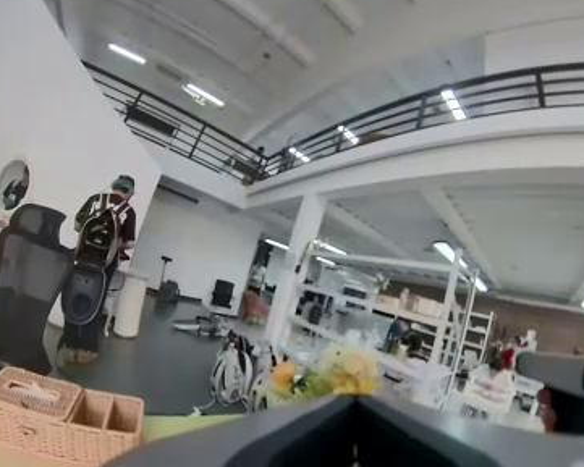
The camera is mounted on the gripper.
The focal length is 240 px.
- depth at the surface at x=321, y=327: 249 centimeters.
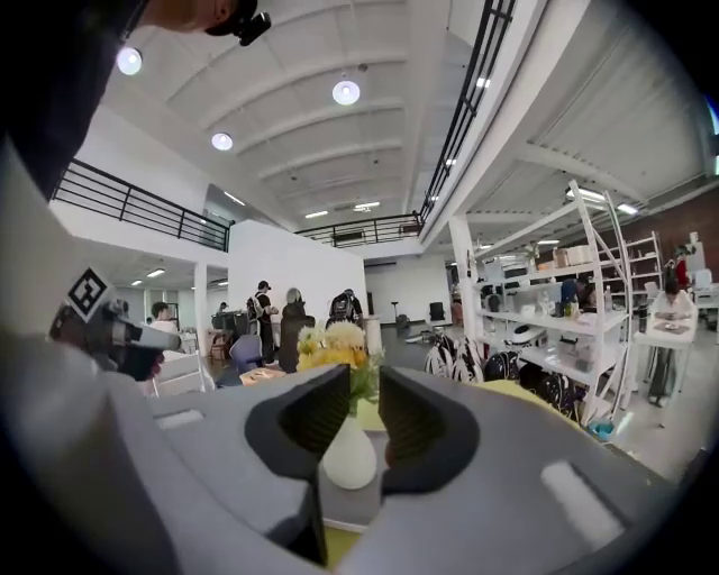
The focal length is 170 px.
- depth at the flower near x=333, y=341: 30 centimeters.
